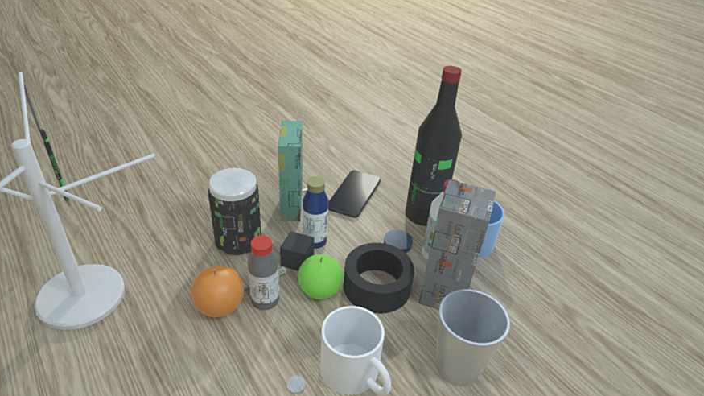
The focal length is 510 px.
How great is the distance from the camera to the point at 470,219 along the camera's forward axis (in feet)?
2.259

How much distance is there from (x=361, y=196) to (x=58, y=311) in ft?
1.816

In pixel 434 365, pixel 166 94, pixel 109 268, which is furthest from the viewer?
pixel 166 94

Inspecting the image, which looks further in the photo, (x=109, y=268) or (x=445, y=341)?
(x=109, y=268)

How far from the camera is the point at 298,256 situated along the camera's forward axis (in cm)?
83.5

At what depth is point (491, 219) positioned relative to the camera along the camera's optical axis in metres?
0.938

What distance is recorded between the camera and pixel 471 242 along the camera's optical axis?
2.330 ft

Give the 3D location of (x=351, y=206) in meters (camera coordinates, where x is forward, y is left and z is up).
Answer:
(0.989, 0.002, -0.016)

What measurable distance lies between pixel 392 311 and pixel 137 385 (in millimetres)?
378

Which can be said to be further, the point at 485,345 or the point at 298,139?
the point at 298,139

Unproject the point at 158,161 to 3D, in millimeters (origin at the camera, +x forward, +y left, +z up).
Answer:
(1082, 413, 78)

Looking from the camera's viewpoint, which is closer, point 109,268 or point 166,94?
point 109,268

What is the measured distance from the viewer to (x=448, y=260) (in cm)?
74.3

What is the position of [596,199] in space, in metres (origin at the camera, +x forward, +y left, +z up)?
(1.073, -0.516, -0.002)

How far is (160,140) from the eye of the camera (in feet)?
3.760

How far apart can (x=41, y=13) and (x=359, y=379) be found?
1729mm

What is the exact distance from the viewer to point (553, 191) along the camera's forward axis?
108.6cm

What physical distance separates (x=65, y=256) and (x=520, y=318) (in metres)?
0.689

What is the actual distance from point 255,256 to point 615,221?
0.727 meters

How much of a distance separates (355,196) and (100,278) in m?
0.475

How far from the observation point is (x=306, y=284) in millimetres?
779

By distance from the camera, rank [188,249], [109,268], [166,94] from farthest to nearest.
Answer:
[166,94] → [188,249] → [109,268]

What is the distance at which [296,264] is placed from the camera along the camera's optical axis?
2.783ft
